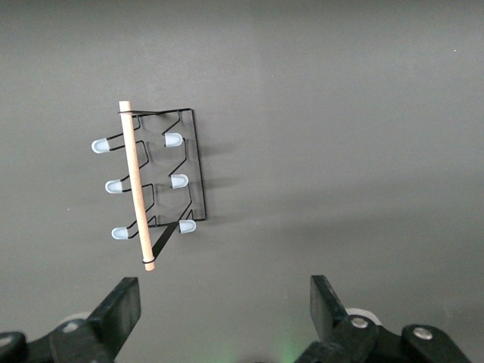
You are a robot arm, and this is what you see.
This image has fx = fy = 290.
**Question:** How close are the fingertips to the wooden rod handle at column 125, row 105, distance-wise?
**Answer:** Roughly 12.9 inches.

